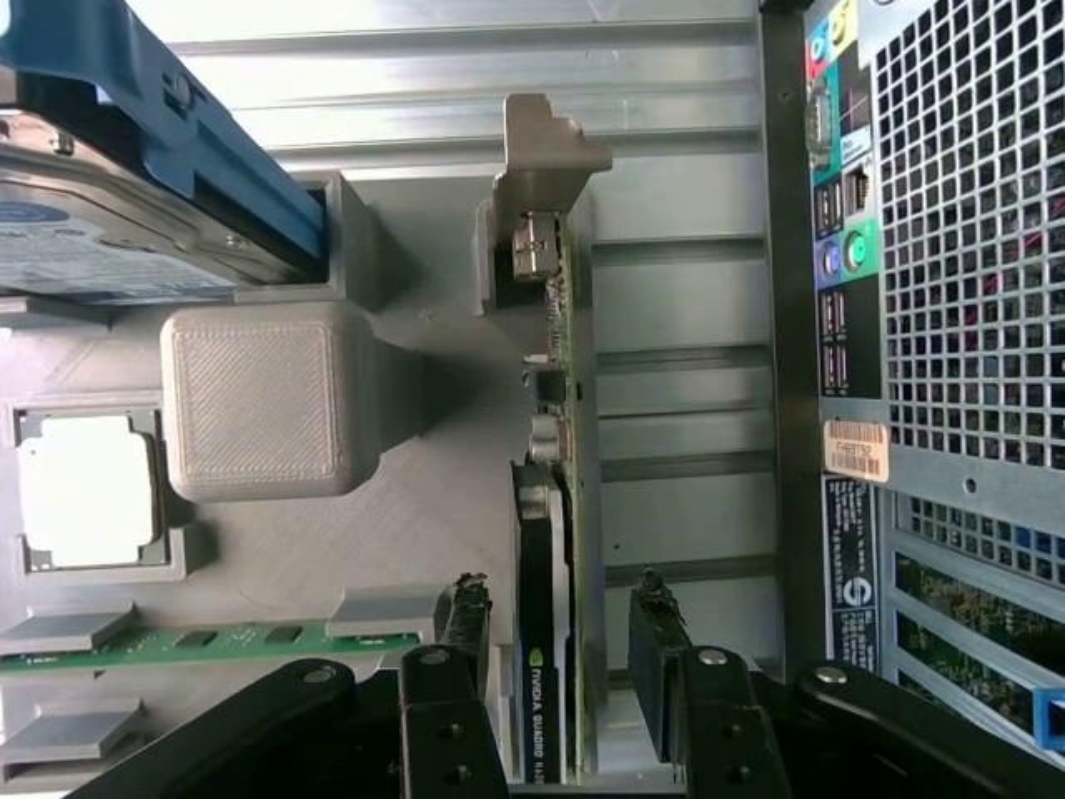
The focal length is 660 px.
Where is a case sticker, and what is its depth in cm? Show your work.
Position in the image: (854, 453)
Opposite edges: (856, 421), (856, 478)
Apparent size = 478 − 421 = 57 px
Actual size ≈ 1.8 cm
Distance = focal length × actual size ÷ apparent size = 660 × 1.8 ÷ 57 = 20.8 cm
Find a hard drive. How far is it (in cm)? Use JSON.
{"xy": [102, 252], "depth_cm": 14.8}
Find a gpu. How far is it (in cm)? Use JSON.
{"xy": [536, 568], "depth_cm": 16.1}
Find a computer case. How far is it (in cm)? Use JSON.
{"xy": [931, 335], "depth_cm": 16.7}
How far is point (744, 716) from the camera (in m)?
0.085
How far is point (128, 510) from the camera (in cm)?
21.5
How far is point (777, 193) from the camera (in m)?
0.223
